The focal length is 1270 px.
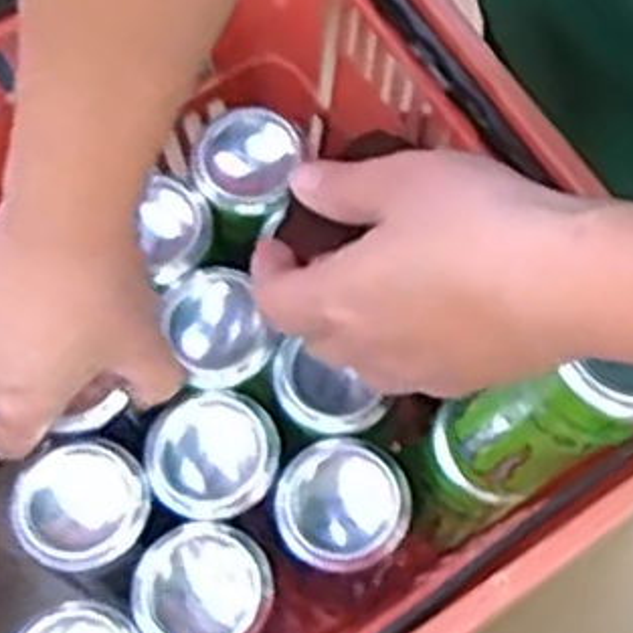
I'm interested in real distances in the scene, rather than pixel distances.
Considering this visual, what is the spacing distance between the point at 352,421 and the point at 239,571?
0.271ft

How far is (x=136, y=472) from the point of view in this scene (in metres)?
0.56

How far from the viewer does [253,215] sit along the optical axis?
23.89 inches

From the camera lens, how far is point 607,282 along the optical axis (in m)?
0.33

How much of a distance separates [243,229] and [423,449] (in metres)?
0.14

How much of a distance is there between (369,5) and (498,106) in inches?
3.39

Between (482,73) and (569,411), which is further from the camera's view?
(482,73)

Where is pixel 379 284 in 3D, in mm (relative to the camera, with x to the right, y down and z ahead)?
(18, -9, 365)

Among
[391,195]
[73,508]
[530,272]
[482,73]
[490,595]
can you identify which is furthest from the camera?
[73,508]

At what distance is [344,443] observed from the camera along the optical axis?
0.55 metres

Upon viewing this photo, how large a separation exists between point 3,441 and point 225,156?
0.524 feet

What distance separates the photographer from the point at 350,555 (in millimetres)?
534

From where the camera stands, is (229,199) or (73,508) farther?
(229,199)

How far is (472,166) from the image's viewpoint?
14.36 inches

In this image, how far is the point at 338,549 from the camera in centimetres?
53.0

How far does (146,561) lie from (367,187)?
222 millimetres

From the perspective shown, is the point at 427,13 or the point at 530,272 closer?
the point at 530,272

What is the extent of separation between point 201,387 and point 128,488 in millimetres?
53

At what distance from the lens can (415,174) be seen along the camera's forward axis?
0.37 meters

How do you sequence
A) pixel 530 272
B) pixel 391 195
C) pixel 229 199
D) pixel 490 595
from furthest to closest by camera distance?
1. pixel 229 199
2. pixel 490 595
3. pixel 391 195
4. pixel 530 272

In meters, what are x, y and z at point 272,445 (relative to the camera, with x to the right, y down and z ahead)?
(-0.019, 0.055, 0.551)

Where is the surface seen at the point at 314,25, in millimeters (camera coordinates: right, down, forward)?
(-1, -150, 650)

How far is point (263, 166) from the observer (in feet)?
1.94
